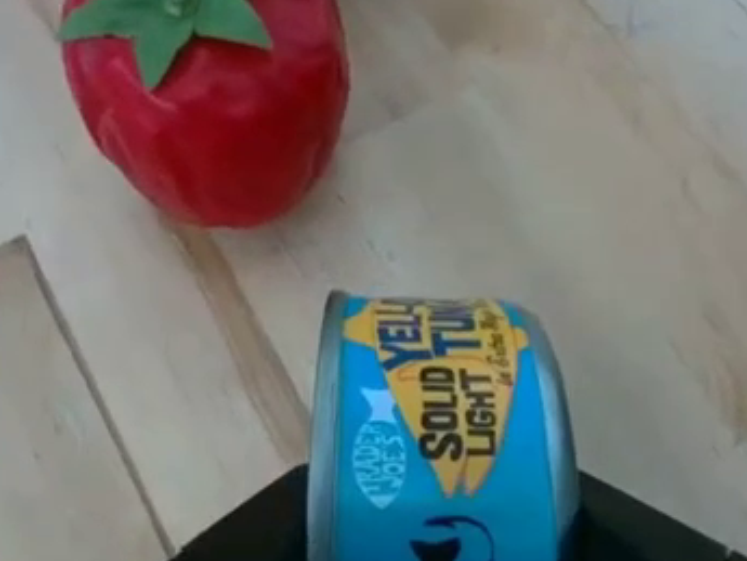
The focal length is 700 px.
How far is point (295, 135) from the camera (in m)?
0.150
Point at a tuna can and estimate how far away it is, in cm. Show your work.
Position in the image: (442, 510)
Edges: (309, 519), (570, 528)
Size in pixels = √((570 - 309)² + (528 - 519)²) = 261 px
Actual size ≈ 3.2 cm
Depth = focal length · actual size / size in pixels = 700 · 3.2 / 261 = 8.6 cm
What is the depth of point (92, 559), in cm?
16.4
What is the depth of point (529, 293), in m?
0.183
